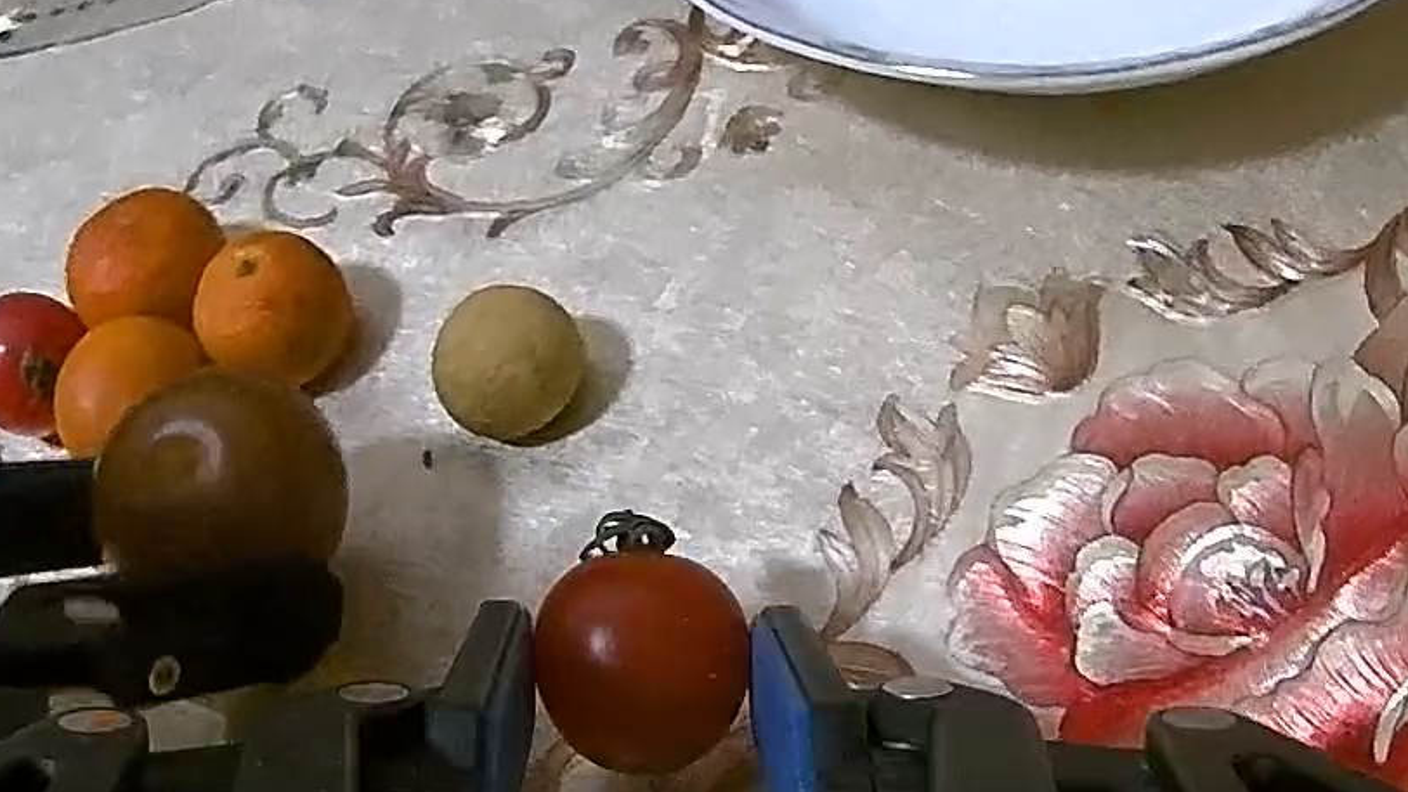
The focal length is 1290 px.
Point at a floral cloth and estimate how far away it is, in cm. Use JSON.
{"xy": [1256, 577], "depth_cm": 16.6}
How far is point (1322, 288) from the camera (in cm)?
18.8
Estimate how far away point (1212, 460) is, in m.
0.179
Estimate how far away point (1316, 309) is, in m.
0.186
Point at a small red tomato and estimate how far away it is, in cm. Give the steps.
Position in the image: (644, 659)
Endpoints: (558, 577), (720, 738)
Span in pixels = √((720 - 558)² + (738 - 577)²) = 228 px
True span ≈ 2.6 cm
Depth = focal length · true span / span in pixels = 1290 · 2.6 / 228 = 14.7 cm
